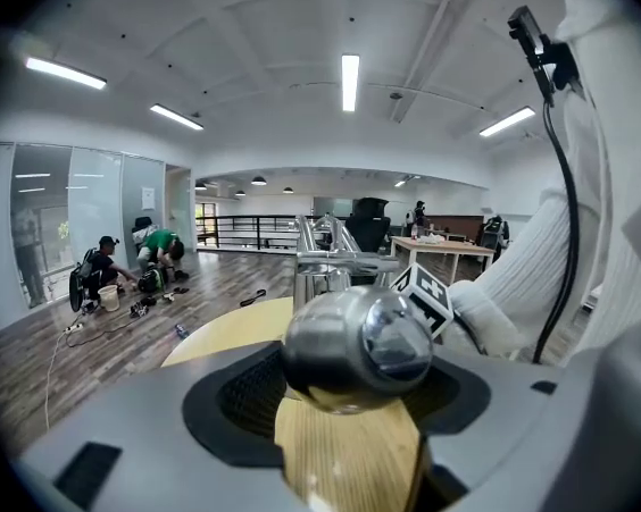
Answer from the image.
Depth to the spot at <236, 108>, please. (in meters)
3.233 m.
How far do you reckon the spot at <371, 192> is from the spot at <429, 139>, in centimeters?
237.0 cm.
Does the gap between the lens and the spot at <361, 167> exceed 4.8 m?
No.
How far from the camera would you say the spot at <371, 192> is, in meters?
5.184 m.
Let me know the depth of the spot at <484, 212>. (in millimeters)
3458 mm.
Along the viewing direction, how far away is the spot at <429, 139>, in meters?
3.148 m.
